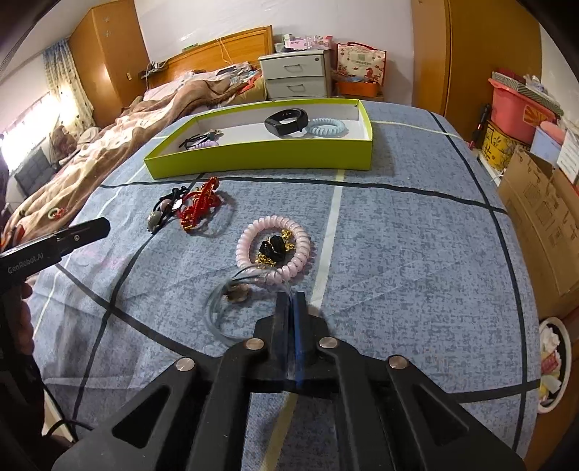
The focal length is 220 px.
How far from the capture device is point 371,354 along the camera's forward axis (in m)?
0.101

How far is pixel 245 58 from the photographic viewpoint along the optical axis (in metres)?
1.290

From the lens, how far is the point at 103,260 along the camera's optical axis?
0.574 feet

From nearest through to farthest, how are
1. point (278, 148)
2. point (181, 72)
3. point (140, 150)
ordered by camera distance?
point (278, 148) → point (140, 150) → point (181, 72)

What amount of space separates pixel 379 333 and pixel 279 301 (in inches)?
2.28

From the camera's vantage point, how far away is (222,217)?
183mm

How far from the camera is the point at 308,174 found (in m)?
0.206

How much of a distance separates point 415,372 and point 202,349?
110 mm

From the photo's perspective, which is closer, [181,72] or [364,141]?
[364,141]

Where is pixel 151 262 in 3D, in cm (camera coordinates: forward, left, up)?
(16.1, 11.3, -1.6)

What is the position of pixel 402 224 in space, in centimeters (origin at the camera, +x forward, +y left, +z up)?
(15.2, -8.7, 1.4)

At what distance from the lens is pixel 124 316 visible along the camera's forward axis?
130 mm

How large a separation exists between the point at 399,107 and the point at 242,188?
33.5 cm

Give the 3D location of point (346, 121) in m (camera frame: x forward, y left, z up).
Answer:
(0.283, -0.085, 0.177)

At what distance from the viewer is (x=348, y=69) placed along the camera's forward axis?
1156 mm

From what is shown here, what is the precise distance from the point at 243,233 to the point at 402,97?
1845mm

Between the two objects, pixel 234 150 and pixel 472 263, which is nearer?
pixel 472 263

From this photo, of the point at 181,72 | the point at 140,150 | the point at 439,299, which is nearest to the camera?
the point at 439,299

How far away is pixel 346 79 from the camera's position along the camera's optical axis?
3.922 feet

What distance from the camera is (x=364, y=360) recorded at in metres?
0.066

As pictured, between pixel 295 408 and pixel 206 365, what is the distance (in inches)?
2.11

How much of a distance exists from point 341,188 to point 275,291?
0.354 feet

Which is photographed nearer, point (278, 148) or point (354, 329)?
point (354, 329)
